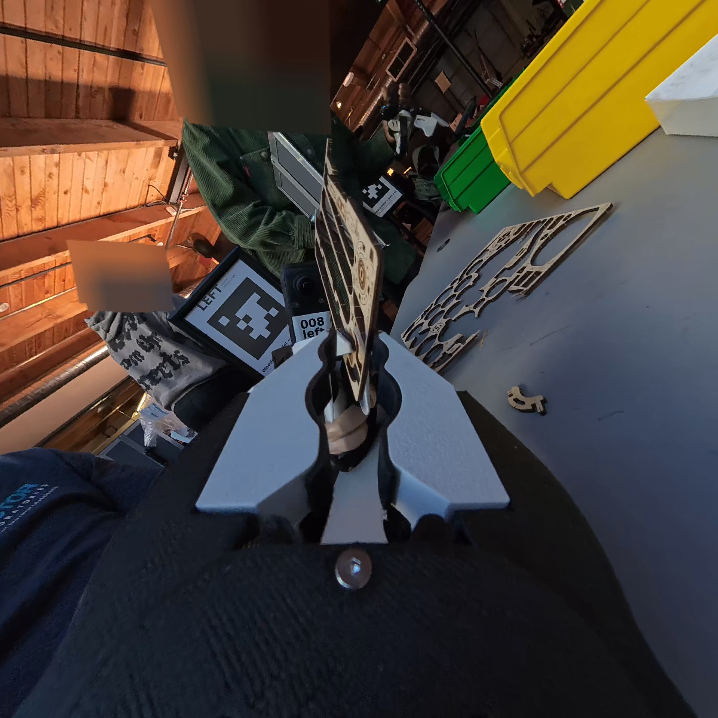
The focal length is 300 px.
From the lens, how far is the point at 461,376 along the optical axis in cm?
22.9

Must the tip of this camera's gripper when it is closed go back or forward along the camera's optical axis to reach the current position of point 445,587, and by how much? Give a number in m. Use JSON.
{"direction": "back", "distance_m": 0.105}

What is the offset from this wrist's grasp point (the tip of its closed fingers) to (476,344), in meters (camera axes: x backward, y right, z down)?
(-0.090, 0.097, 0.002)

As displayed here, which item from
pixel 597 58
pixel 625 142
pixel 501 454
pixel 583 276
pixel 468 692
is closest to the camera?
pixel 468 692

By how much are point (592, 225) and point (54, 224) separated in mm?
4913

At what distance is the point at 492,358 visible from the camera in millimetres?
214

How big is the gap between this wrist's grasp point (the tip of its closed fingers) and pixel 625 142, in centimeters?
29.4

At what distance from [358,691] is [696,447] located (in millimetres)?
122

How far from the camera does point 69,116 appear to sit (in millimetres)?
2682

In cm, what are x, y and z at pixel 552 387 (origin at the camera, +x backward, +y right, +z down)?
(-15.5, 10.0, 1.5)

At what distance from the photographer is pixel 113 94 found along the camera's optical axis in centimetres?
285.7

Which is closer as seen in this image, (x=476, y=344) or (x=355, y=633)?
(x=355, y=633)

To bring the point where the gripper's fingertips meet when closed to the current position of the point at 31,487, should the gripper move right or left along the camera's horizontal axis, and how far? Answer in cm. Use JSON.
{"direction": "left", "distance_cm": 32.2}

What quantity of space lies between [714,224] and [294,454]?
217 mm

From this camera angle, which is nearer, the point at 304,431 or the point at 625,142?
the point at 304,431

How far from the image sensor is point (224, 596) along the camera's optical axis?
0.154 ft

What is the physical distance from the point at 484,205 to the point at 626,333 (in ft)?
1.678

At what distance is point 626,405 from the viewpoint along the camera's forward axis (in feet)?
0.396

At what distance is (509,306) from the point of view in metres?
0.242

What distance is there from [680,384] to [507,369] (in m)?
0.085

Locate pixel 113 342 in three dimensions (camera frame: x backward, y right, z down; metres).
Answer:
(-0.829, -0.676, -0.045)

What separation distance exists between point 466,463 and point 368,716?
47 millimetres

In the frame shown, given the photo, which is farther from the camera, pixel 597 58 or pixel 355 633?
pixel 597 58

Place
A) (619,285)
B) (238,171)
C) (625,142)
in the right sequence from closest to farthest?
(619,285)
(625,142)
(238,171)

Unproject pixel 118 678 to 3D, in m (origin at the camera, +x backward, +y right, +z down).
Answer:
(-0.040, -0.032, 0.042)

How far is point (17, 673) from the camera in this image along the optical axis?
0.217 meters

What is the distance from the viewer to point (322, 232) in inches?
9.05
